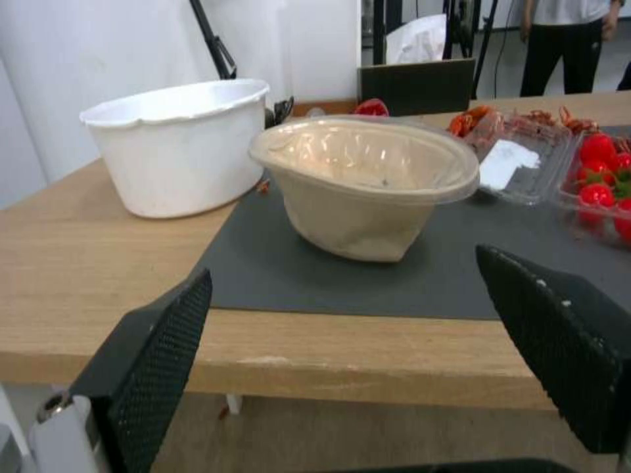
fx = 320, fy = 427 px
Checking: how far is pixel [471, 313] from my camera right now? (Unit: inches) 8.8 in
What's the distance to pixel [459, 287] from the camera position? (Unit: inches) 9.7 in
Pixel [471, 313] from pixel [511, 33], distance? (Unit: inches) 107.3 in
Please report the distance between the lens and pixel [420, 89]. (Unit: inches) 25.7 in
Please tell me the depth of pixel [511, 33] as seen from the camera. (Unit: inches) 90.5 in
